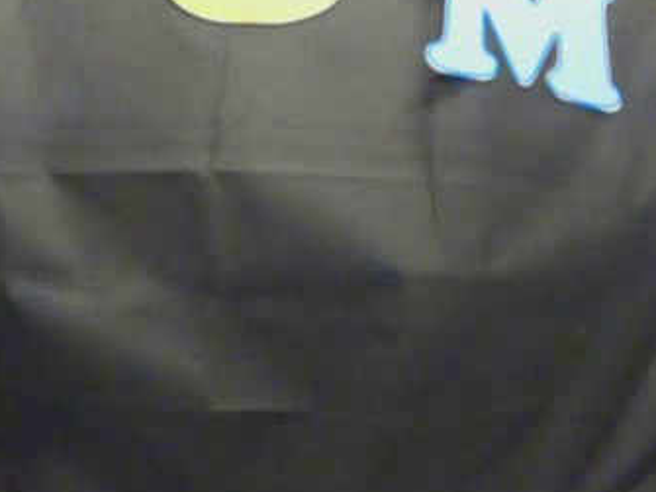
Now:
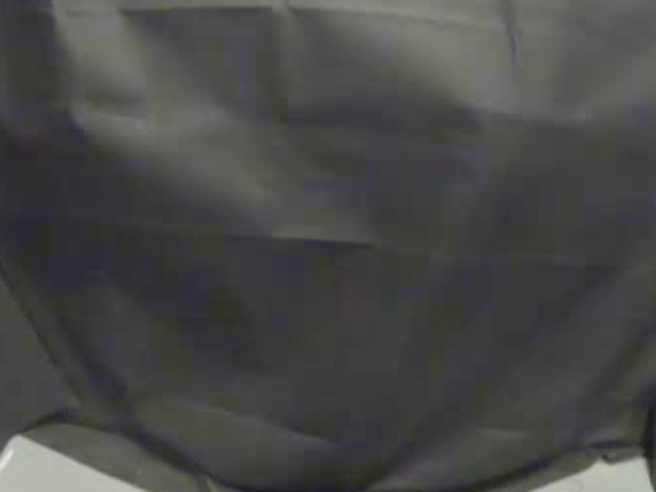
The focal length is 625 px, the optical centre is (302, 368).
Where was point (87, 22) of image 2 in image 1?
[18, 186]
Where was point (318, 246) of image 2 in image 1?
[254, 411]
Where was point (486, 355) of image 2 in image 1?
out of view
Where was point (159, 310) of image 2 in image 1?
[104, 476]
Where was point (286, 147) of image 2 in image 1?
[217, 318]
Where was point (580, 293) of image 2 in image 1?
[515, 432]
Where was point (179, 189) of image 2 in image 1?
[115, 361]
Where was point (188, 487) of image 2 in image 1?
out of view
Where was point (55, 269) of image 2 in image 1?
out of view
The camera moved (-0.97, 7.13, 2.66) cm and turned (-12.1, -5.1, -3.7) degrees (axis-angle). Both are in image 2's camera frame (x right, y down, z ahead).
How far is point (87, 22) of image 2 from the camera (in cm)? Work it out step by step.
Match in image 1: (18, 186)
Lens distortion: too large to triangulate
Depth by eye: about 67.7 cm
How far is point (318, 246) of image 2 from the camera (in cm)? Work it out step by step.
Match in image 1: (254, 411)
Lens distortion: too large to triangulate
Depth by eye: about 82.9 cm
